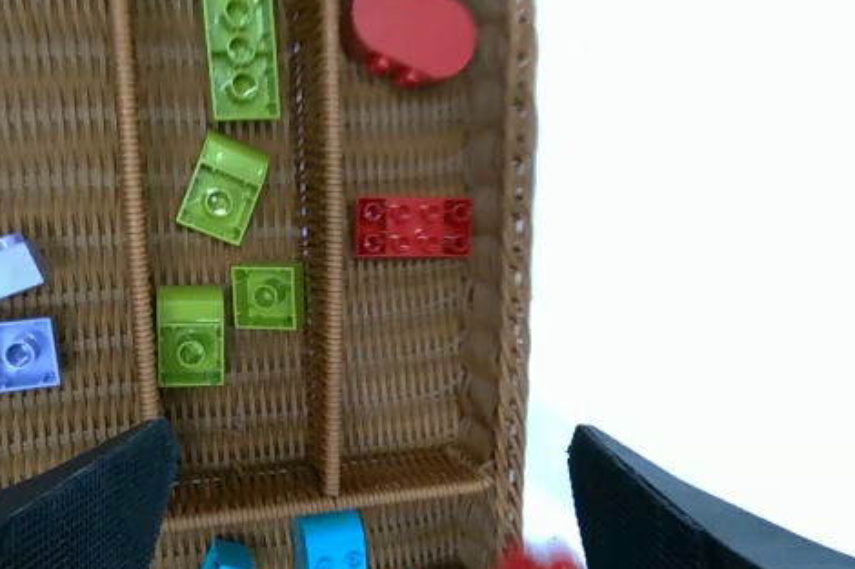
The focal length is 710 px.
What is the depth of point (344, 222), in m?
0.383
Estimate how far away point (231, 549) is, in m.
0.384
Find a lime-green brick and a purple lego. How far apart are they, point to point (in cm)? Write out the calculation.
Lime-green brick: at (191, 315), depth ≈ 34.5 cm
Purple lego: at (19, 351), depth ≈ 32.6 cm
Difference across the image ≈ 7.7 cm
Depth difference = 34.5 - 32.6 = 1.9 cm
Total distance = sqrt(difference across the image^2 + depth difference^2) = sqrt(7.7^2 + 1.9^2) = 7.9 cm
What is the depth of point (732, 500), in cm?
52.3
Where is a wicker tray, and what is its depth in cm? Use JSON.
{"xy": [13, 57], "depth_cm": 31.9}
